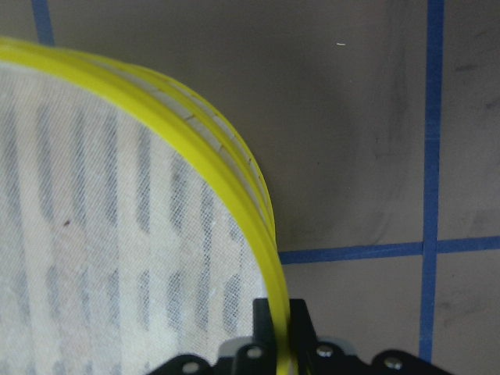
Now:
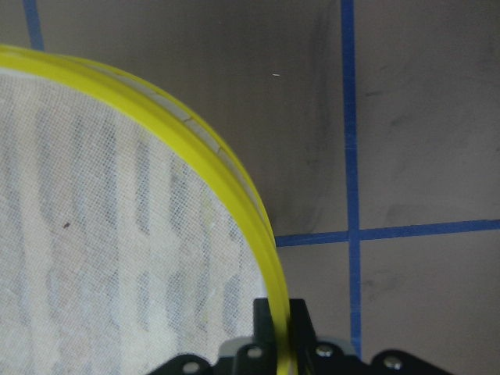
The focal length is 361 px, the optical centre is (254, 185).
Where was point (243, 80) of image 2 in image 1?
[298, 50]
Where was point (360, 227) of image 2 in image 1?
[438, 237]
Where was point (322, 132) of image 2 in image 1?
[396, 117]
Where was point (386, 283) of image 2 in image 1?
[466, 306]
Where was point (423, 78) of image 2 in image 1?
out of view
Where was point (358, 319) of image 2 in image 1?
[429, 348]
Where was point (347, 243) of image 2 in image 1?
[421, 256]
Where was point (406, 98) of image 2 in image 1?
out of view
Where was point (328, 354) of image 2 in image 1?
on the gripper
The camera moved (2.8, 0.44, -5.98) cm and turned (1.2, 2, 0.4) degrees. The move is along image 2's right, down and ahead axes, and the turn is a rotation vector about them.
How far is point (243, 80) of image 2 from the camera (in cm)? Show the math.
Match in image 1: (298, 50)
Lens distortion: small
Without the rotation = (298, 50) rotated by (-1.2, -2, -0.4) degrees = (284, 59)
Parallax in x = 284 - 243 = 41 px
Pixels from centre = 284 - 254 = 30 px
Depth = (focal length * move right - pixels from centre * move ahead) / parallax = (361 * 2.8 - 30 * (-5.98)) / 41 = (1010.8 - (-179.4)) / 41 = 1190.2 / 41 = 29.0 cm
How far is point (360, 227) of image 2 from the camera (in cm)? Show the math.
Match in image 1: (438, 237)
Lens distortion: small
Without the rotation = (438, 237) rotated by (-1.2, -2, -0.4) degrees = (423, 243)
Parallax in x = 423 - 360 = 63 px
Pixels from centre = 423 - 254 = 169 px
Depth = (focal length * move right - pixels from centre * move ahead) / parallax = (361 * 2.8 - 169 * (-5.98)) / 63 = (1010.8 - (-1010.62)) / 63 = 2021.42 / 63 = 32.1 cm
